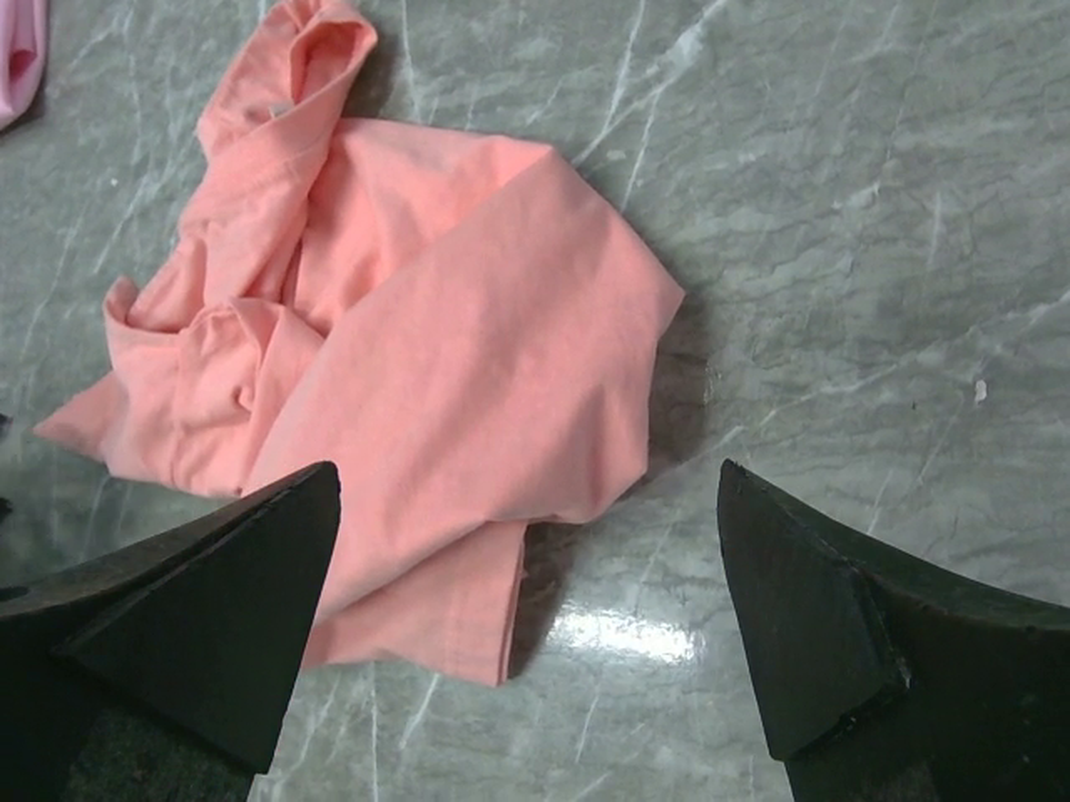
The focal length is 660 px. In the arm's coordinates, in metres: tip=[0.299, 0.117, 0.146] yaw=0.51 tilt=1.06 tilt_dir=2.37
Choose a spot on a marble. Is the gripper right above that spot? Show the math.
Marble: pixel (845, 167)
Where the gripper would land: (688, 475)
Gap right in the picture ≈ 0.065 m
Gap up in the picture ≈ 0.118 m
Picture right, in the arm's axes = (cos(yaw), sin(yaw)) = (cos(0.51), sin(0.51)) = (0.873, 0.488)
Picture up, in the arm's axes = (-sin(yaw), cos(yaw)) = (-0.488, 0.873)
Move = gap right · picture right + gap up · picture up = 0.065 · (0.873, 0.488) + 0.118 · (-0.488, 0.873) = (-0.001, 0.135) m
Goal = tip + move = (0.299, 0.117) + (-0.001, 0.135) = (0.298, 0.252) m
Length of the move = √((-0.001)² + 0.135²) = 0.135 m
Lined up (within 0.02 m)? 0.135 ≥ 0.02, so no
